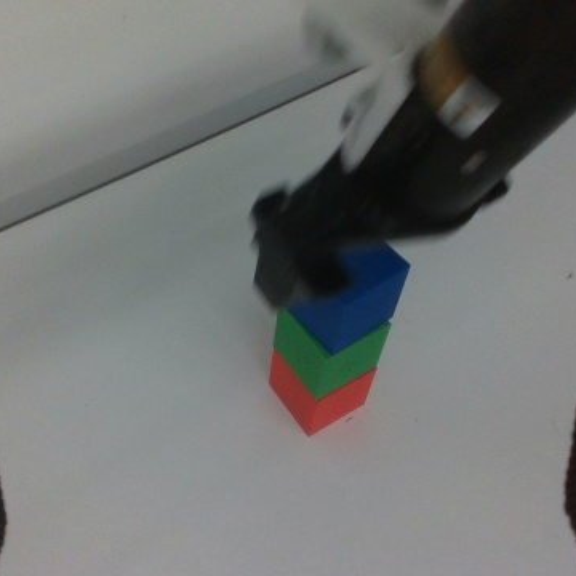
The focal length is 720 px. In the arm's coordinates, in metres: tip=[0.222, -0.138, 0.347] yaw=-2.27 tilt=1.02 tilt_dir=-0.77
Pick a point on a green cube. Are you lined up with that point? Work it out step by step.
Green cube: pixel (324, 368)
Going straight down, the gripper lands: below the picture
Gap right in the picture ≈ 0.067 m
Gap up in the picture ≈ 0.172 m
Picture right, in the arm's axes = (cos(yaw), sin(yaw)) = (cos(-2.27), sin(-2.27)) = (-0.644, -0.765)
Picture up, in the arm's axes = (-sin(yaw), cos(yaw)) = (0.765, -0.644)
Move = gap right × picture right + gap up × picture up = 0.067 × (-0.644, -0.765) + 0.172 × (0.765, -0.644) = (0.088, -0.162) m
New position = tip + move = (0.222, -0.138) + (0.088, -0.162) = (0.310, -0.300) m
Length of the move = √(0.088² + (-0.162)²) = 0.184 m
Lined up (within 0.02 m)? 0.184 ≥ 0.02, so no
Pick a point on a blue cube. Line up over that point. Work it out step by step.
Blue cube: pixel (341, 317)
Going straight down, the gripper lands: below the picture
Gap right in the picture ≈ 0.068 m
Gap up in the picture ≈ 0.176 m
Picture right, in the arm's axes = (cos(yaw), sin(yaw)) = (cos(-2.27), sin(-2.27)) = (-0.644, -0.765)
Picture up, in the arm's axes = (-sin(yaw), cos(yaw)) = (0.765, -0.644)
Move = gap right × picture right + gap up × picture up = 0.068 × (-0.644, -0.765) + 0.176 × (0.765, -0.644) = (0.091, -0.165) m
New position = tip + move = (0.222, -0.138) + (0.091, -0.165) = (0.313, -0.303) m
Length of the move = √(0.091² + (-0.165)²) = 0.188 m
Lined up before the move (within 0.02 m)? 0.188 ≥ 0.02, so no
